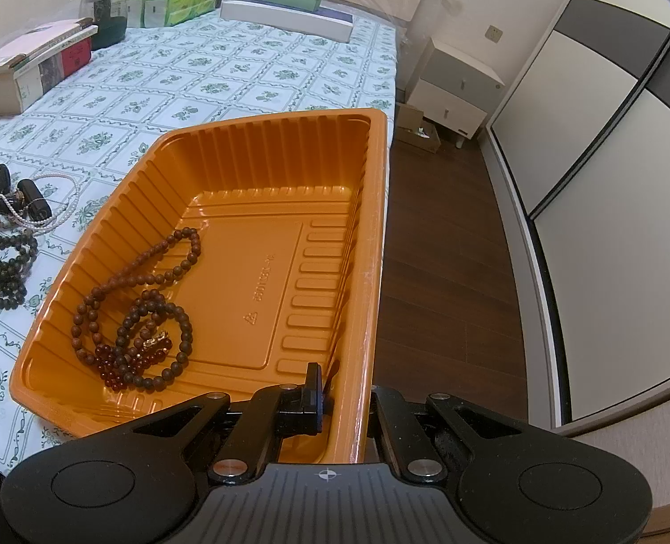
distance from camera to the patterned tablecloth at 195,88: 41.7 centimetres
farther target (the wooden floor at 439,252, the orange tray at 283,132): the wooden floor
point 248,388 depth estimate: 17.5 centimetres
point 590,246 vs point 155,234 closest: point 155,234
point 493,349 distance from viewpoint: 95.7 centimetres
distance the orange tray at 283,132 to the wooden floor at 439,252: 96.1 centimetres
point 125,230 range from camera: 21.5 centimetres
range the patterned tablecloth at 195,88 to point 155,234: 30.9 centimetres
